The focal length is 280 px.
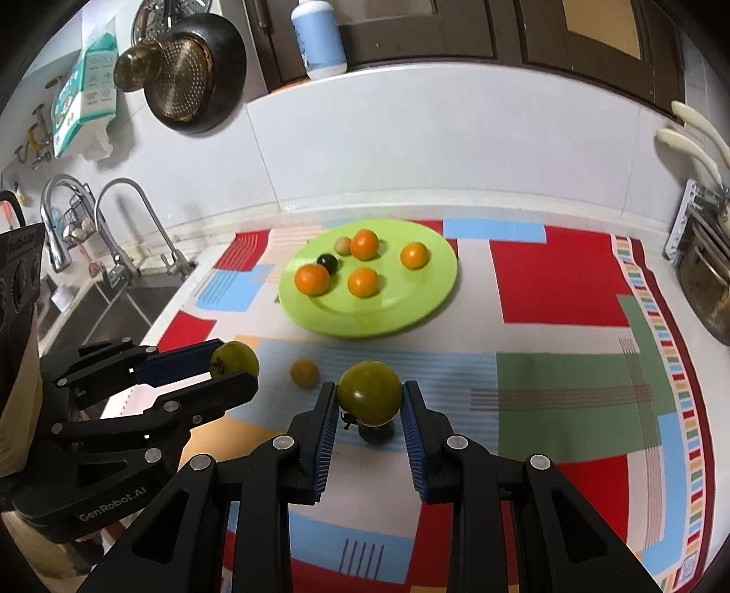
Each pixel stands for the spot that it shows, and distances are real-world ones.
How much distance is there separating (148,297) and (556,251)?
0.763 metres

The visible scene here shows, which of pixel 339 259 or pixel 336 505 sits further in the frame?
pixel 339 259

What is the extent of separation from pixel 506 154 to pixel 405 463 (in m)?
0.382

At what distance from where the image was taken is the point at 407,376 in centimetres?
24.7

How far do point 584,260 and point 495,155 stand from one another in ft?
0.620

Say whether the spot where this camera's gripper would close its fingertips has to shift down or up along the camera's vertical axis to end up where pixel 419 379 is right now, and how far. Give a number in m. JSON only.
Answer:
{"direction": "down", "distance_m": 0.022}

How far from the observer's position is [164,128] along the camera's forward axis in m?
0.329

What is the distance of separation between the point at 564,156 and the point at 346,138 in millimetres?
310

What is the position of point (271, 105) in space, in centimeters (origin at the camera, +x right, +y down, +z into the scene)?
(-14.1, -30.1, 30.6)

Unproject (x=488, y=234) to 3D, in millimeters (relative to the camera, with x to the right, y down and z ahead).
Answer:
(169, -112, 361)

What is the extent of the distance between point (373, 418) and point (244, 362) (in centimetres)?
7.2

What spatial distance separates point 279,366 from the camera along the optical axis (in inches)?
10.92

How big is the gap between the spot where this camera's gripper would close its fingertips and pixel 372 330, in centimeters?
13.9

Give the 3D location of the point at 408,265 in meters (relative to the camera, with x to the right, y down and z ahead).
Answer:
(0.046, -0.058, 0.328)

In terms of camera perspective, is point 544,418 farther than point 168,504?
Yes

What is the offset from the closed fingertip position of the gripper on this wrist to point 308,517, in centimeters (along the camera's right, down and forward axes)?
(-4.8, 12.0, 4.2)

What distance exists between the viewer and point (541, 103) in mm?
229

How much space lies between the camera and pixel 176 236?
52.6 cm

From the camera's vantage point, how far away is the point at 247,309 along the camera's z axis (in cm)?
34.9

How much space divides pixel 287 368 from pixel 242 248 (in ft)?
0.942

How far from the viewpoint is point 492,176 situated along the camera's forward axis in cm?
33.2

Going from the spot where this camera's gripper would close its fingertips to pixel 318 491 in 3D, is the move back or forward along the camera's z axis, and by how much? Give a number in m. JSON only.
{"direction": "back", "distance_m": 0.062}

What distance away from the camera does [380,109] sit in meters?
0.296

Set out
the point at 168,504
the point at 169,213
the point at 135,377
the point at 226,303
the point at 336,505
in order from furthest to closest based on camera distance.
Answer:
the point at 169,213 > the point at 226,303 > the point at 336,505 > the point at 135,377 > the point at 168,504

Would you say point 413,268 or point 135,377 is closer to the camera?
point 135,377

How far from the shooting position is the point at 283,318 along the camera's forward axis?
32.5cm

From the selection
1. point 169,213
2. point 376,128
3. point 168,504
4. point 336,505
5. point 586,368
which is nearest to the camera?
point 168,504
